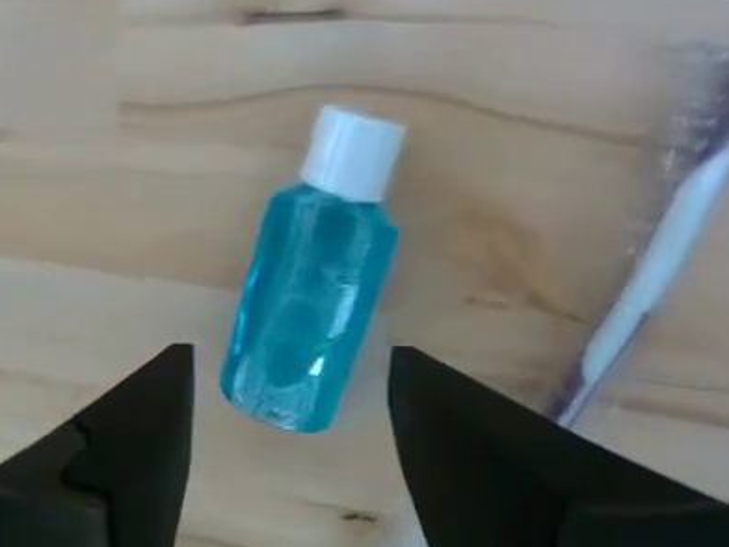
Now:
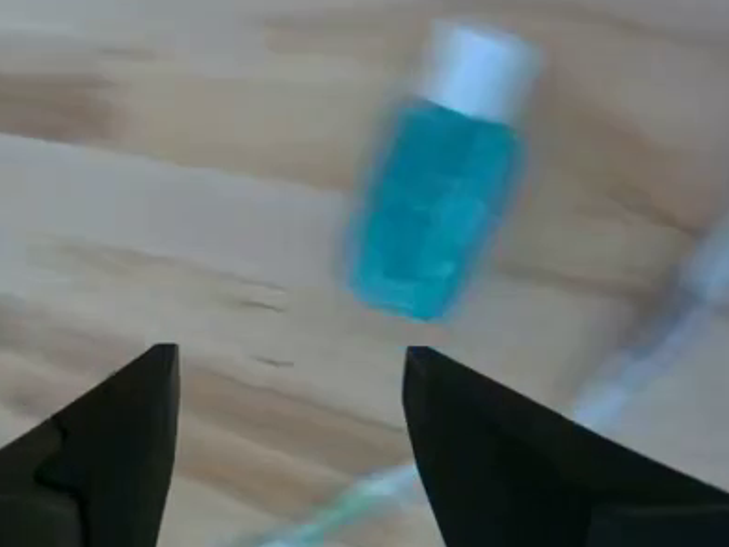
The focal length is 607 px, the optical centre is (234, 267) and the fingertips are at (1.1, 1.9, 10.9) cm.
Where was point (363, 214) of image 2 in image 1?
[232, 312]
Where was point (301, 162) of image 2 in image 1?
[162, 257]
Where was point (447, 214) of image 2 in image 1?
[326, 305]
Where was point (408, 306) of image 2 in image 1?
[291, 412]
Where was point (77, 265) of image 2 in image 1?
out of view
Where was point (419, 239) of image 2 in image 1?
[298, 333]
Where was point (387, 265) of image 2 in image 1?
[267, 365]
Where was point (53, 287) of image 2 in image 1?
out of view
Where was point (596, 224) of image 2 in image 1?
[475, 312]
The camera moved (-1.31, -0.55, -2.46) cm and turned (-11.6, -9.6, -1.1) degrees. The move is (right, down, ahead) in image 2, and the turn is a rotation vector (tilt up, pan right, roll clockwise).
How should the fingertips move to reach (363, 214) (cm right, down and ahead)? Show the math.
Match in image 1: (232, 312)
Lens distortion: small
With the camera's turn undone = (232, 312) rotated by (11.6, 9.6, 1.1) degrees = (336, 189)
Parallax in x = 336 − 363 = -27 px
Pixels from centre = 336 − 234 = 102 px
Depth = (focal length × move right − pixels from centre × move ahead) / parallax = (607 × (-1.31) − 102 × (-2.46)) / (-27) = (-795.17 − (-250.92)) / (-27) = -544.25 / (-27) = 20.2 cm
Right of the camera = (x − centre x) × depth / focal length = (363 − 234) × 20.2 / 607 = 4.3 cm
Down from the camera = (y − centre y) × depth / focal length = (214 − 267) × 20.2 / 607 = -1.8 cm
From the fingertips = (right, down, depth) − fingertips = (4.3, -1.8, 20.2) − (1.1, 1.9, 10.9) = (3.2, -3.7, 9.3) cm
Between the fingers? no
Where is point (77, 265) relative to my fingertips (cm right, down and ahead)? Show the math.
Match in image 1: out of view, so can't triangulate
Depth by eye ≈ 28.6 cm
Right of the camera = (x − centre x) × depth / focal length = (77 − 234) × 28.6 / 607 = -7.4 cm
Down from the camera = (y − centre y) × depth / focal length = (265 − 267) × 28.6 / 607 = -0.1 cm
From the fingertips = (right, down, depth) − fingertips = (-7.4, -0.1, 28.6) − (1.1, 1.9, 10.9) = (-8.5, -2.0, 17.7) cm
Between the fingers? no
